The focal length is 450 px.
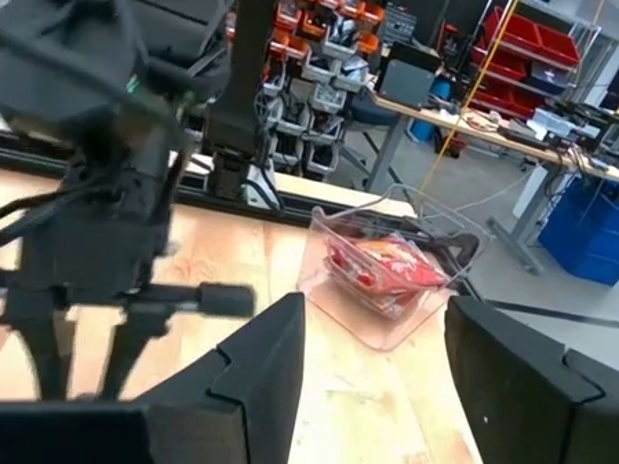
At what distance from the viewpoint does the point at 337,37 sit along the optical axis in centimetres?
203.0

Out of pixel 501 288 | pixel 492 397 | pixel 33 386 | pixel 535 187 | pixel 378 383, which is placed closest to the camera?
pixel 492 397

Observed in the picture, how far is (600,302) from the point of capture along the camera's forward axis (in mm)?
2889

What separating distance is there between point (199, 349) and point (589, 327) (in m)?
2.814

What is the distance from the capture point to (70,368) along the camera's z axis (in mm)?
265

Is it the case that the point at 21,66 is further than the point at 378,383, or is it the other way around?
the point at 378,383

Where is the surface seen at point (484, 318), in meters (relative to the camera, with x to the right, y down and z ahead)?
(0.035, 0.017, 0.086)

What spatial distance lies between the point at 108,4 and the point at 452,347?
20.7 centimetres

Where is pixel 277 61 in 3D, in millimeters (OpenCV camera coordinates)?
(-146, -802, 2075)

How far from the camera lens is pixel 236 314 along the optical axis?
266 millimetres

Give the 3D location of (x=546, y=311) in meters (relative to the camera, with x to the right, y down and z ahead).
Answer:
(1.425, 0.480, 2.566)

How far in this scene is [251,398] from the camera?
2.38 inches

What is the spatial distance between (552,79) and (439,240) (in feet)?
14.742

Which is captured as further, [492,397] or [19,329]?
[19,329]

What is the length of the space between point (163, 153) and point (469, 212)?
3.443 meters

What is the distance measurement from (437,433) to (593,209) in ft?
10.709

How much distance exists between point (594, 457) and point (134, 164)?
24.0 centimetres

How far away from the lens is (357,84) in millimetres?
2132

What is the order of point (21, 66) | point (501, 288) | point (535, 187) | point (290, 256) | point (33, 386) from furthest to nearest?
point (535, 187)
point (501, 288)
point (290, 256)
point (33, 386)
point (21, 66)

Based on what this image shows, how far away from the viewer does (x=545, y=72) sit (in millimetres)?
4288

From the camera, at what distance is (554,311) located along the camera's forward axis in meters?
2.594

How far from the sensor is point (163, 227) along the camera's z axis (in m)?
0.257

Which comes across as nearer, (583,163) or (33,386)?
(33,386)
